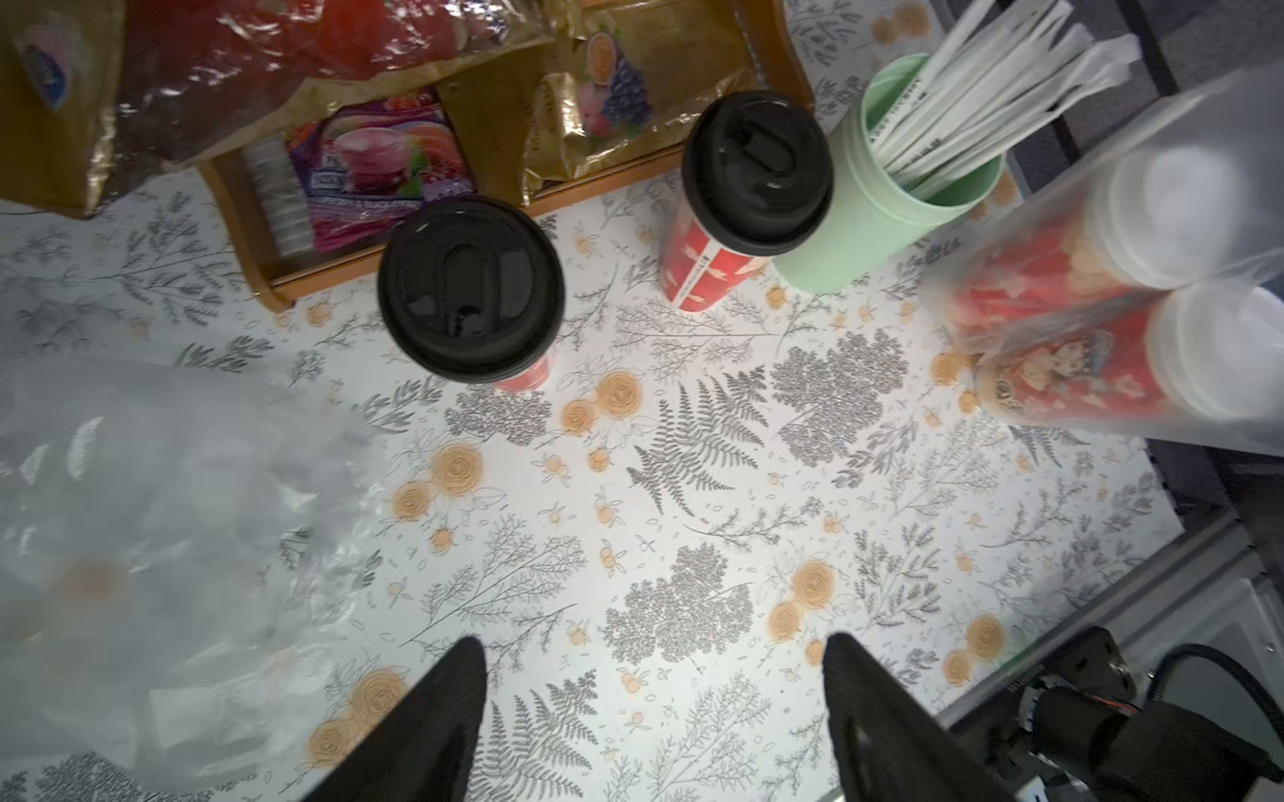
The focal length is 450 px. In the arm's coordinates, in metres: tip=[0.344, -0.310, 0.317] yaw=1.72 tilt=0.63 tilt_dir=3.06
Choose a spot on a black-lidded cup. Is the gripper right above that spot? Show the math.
Black-lidded cup: at (470, 269)
Going straight down, the gripper lands at: (589, 514)
Gap right in the image ~ -0.065 m
Gap up in the image ~ 0.122 m
Image right, in the arm's axes = (cos(yaw), sin(yaw)) = (cos(1.72), sin(1.72)) = (-0.149, 0.989)
Image up, in the arm's axes = (-sin(yaw), cos(yaw)) = (-0.989, -0.149)
Move = gap right * image right + gap up * image up = -0.065 * (-0.149, 0.989) + 0.122 * (-0.989, -0.149) = (-0.111, -0.082) m
Target = tip + move = (0.344, -0.310) + (-0.111, -0.082) = (0.233, -0.392) m
Length of the move = sqrt((-0.111)**2 + (-0.082)**2) = 0.138 m
Lined up (within 0.02 m)? 0.138 >= 0.02, so no
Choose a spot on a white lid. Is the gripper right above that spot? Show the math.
White lid: at (1165, 207)
Going straight down, the gripper lands at: (589, 514)
Gap right in the image ~ 0.349 m
Gap up in the image ~ 0.188 m
Image right, in the arm's axes = (cos(yaw), sin(yaw)) = (cos(1.72), sin(1.72)) = (-0.149, 0.989)
Image up, in the arm's axes = (-sin(yaw), cos(yaw)) = (-0.989, -0.149)
Move = gap right * image right + gap up * image up = 0.349 * (-0.149, 0.989) + 0.188 * (-0.989, -0.149) = (-0.238, 0.317) m
Target = tip + move = (0.344, -0.310) + (-0.238, 0.317) = (0.106, 0.007) m
Length of the move = sqrt((-0.238)**2 + 0.317**2) = 0.396 m
Lined up (within 0.02 m)? 0.396 >= 0.02, so no
